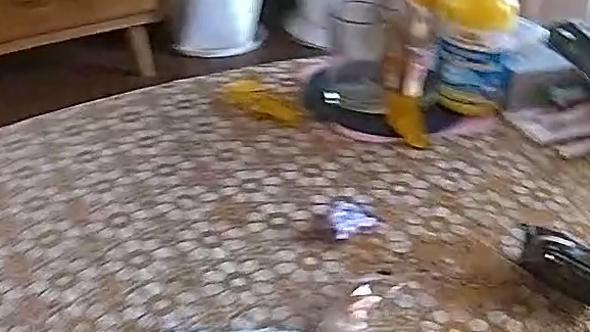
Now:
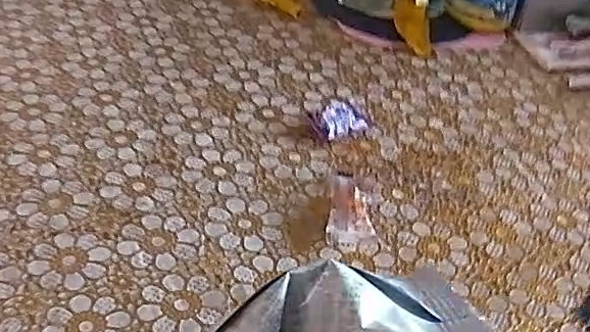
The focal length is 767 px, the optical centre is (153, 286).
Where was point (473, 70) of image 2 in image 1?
[469, 155]
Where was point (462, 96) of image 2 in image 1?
[462, 181]
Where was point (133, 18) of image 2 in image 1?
[135, 140]
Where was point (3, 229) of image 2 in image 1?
out of view
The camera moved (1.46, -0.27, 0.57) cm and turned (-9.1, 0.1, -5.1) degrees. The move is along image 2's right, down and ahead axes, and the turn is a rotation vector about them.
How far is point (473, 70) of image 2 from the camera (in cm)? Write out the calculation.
Match in image 1: (469, 155)
Lens distortion: too large to triangulate
Estimated depth ≈ 52.3 cm
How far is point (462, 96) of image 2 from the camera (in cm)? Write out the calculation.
Match in image 1: (462, 181)
Lens distortion: too large to triangulate
Estimated depth ≈ 50.2 cm
